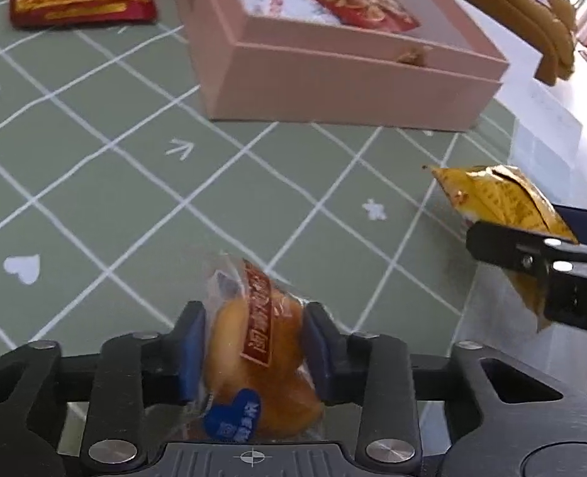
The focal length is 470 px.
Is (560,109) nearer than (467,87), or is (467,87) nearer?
(467,87)

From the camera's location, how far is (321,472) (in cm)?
5.9

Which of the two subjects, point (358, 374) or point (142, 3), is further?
point (142, 3)

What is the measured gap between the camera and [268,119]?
0.855 feet

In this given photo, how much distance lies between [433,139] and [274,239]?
0.160 meters

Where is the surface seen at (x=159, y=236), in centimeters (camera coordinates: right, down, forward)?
(-5.8, 0.0, 19.8)

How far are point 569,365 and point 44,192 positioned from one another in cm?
30.8

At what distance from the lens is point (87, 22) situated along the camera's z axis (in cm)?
25.6

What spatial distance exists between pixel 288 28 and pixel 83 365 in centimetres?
18.2

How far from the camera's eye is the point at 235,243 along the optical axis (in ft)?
0.694

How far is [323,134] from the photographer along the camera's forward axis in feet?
0.896

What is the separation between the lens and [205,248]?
0.205m

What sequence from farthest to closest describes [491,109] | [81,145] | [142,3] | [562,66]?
1. [562,66]
2. [491,109]
3. [142,3]
4. [81,145]

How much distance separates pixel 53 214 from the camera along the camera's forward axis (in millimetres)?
183

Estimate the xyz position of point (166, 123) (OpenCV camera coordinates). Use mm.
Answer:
(-66, -60, 235)

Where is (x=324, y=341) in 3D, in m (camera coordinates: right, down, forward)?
(0.008, 0.025, 0.115)

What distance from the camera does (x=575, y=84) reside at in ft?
9.569

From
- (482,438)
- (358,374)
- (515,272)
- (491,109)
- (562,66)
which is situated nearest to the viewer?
(482,438)

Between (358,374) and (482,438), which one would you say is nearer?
(482,438)

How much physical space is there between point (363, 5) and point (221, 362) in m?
0.284

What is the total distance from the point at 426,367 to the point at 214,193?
15.0cm

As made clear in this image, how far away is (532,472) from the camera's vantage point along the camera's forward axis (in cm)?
5.6

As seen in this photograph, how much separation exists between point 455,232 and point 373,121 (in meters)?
0.087
